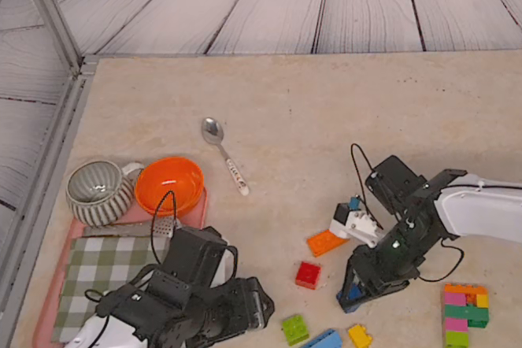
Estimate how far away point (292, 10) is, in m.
1.192
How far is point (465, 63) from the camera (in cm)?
123.9
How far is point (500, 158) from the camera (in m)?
1.075
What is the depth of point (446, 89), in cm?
118.5
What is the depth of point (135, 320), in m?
0.602
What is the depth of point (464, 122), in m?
1.129
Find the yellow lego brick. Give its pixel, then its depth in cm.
(358, 337), 85.8 cm
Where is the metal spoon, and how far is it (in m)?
(211, 127), 1.099 m
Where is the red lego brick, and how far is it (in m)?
(308, 274), 0.913 m
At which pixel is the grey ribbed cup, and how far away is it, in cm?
(100, 193), 101.8 cm
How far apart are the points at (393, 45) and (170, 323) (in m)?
0.794
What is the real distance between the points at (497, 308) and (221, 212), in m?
0.463
